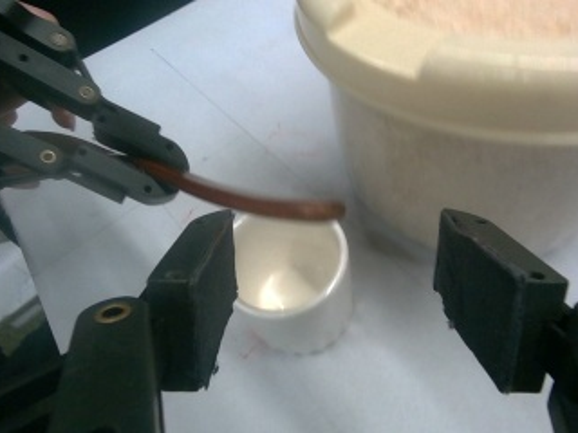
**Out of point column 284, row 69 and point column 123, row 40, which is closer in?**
point column 284, row 69

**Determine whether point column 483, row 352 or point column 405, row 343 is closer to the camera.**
point column 483, row 352

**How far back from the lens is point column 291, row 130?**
about 13.2 inches

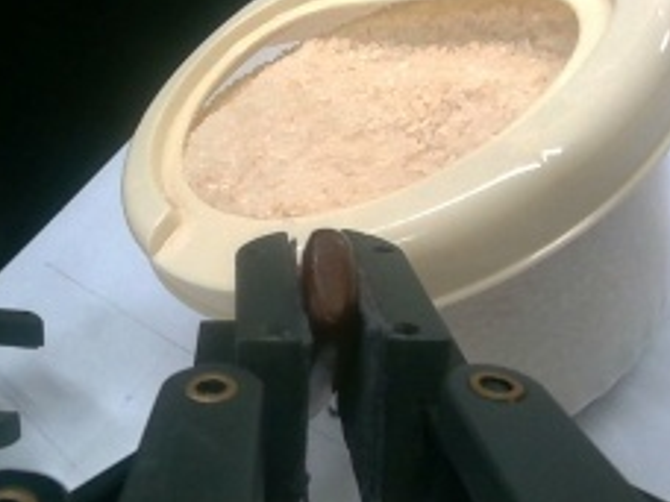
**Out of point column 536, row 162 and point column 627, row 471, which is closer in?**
point column 536, row 162

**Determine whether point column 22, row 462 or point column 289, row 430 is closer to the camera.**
point column 289, row 430

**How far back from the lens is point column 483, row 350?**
about 8.0 inches

